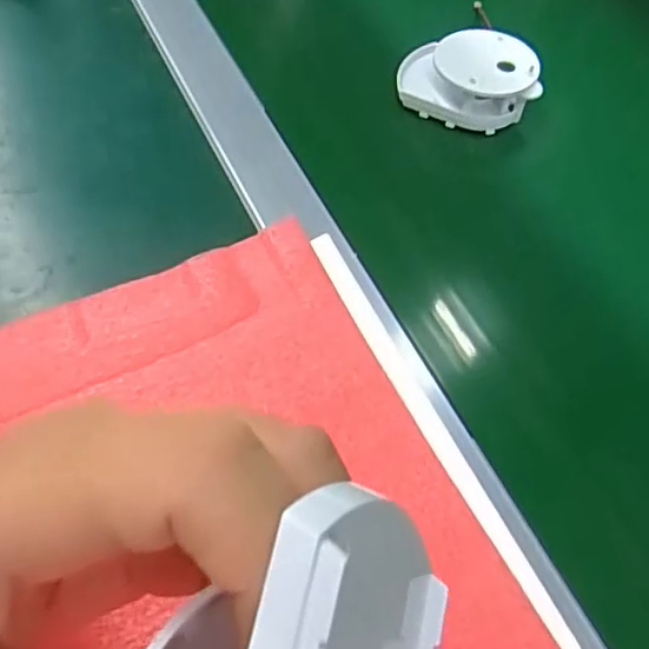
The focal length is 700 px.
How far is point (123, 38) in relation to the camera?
47.5 centimetres

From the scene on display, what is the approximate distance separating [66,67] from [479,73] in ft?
0.87

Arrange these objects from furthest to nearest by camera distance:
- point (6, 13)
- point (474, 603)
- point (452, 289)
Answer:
point (452, 289)
point (6, 13)
point (474, 603)

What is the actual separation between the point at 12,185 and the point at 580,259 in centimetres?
74.2

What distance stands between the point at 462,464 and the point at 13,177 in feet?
0.97

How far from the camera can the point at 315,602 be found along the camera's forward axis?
3.79 inches

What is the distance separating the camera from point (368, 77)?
101.8cm

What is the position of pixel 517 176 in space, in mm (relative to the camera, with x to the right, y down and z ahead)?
(264, -203, 960)

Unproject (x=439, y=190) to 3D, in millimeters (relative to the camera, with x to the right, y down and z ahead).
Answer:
(170, -198, 1035)

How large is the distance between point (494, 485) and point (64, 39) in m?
0.40

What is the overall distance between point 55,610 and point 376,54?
989 millimetres

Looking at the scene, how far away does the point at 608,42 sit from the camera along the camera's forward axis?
79.9 cm

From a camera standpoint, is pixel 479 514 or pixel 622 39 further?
pixel 622 39

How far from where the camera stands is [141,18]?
48.1 centimetres

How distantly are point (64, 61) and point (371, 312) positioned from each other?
28.8 centimetres

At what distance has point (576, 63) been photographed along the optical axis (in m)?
0.85

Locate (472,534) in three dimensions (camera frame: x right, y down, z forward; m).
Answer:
(0.057, 0.081, 0.272)

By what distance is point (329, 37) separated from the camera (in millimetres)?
986

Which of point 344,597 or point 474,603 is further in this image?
point 474,603

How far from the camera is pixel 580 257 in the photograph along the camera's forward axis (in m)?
0.93

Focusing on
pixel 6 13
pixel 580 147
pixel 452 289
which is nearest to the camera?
pixel 6 13

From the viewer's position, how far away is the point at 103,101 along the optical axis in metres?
0.44

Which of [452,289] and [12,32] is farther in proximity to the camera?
[452,289]
